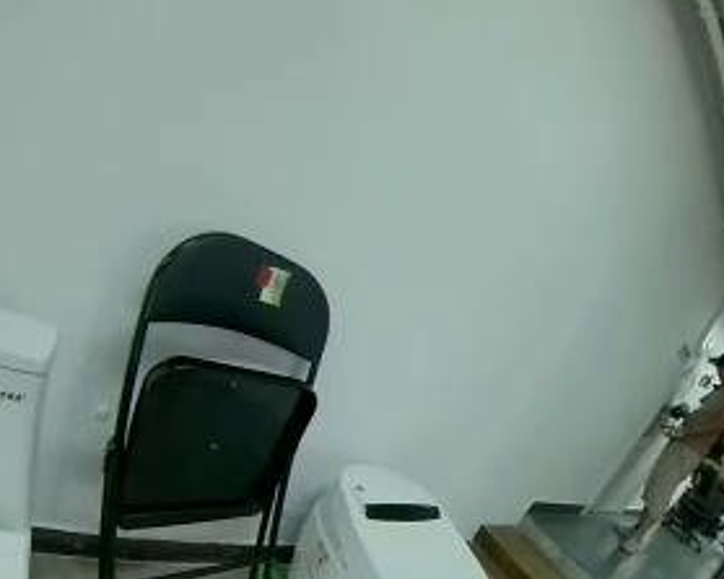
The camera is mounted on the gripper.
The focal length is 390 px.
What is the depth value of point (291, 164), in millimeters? I'd estimate 945 mm.
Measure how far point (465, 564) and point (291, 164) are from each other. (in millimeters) Estimated: 1120 mm.
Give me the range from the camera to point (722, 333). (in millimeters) Around 2384 mm.
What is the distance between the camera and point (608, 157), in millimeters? 1304 mm, roughly.
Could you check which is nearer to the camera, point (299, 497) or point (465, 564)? It's point (465, 564).
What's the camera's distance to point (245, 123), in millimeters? Estimated at 883 mm.
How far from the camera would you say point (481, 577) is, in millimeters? I'd say 859 mm.
